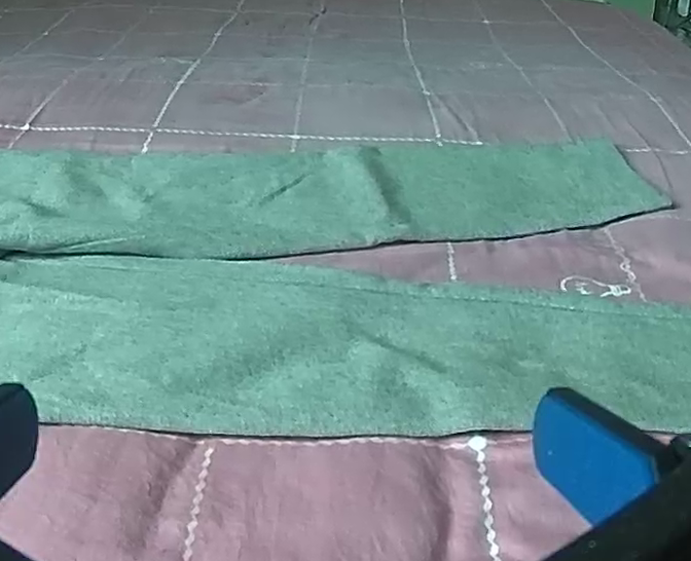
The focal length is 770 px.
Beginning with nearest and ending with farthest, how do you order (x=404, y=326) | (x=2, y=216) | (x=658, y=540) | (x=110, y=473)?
(x=658, y=540)
(x=110, y=473)
(x=404, y=326)
(x=2, y=216)

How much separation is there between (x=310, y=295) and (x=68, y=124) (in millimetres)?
413

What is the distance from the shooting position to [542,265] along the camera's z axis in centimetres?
60.2

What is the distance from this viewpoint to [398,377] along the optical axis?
0.458 m

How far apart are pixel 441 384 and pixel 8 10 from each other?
120.9cm

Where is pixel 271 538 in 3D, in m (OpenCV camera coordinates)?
(-0.034, 0.127, 0.360)

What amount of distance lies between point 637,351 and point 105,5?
1174mm

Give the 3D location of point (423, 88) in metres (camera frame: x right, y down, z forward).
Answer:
(0.098, -0.236, 0.929)

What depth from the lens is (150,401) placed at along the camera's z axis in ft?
1.421

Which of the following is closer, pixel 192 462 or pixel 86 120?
pixel 192 462

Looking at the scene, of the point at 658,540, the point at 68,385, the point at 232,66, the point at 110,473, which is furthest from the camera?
the point at 232,66

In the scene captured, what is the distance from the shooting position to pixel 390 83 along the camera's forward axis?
0.935 meters

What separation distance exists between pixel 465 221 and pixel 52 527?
43.3 cm

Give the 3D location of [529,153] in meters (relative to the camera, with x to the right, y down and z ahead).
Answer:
(0.191, -0.129, 0.774)

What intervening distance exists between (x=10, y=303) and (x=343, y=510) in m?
0.296

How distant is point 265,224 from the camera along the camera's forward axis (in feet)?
2.111

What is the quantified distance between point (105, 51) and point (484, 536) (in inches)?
35.92

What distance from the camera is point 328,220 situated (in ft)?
2.127

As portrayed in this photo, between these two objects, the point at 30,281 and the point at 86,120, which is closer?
the point at 30,281

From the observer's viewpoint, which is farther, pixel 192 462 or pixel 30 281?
pixel 30 281

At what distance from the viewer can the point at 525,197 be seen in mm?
695

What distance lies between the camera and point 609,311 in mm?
539

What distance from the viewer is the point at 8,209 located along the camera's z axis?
62.3 cm
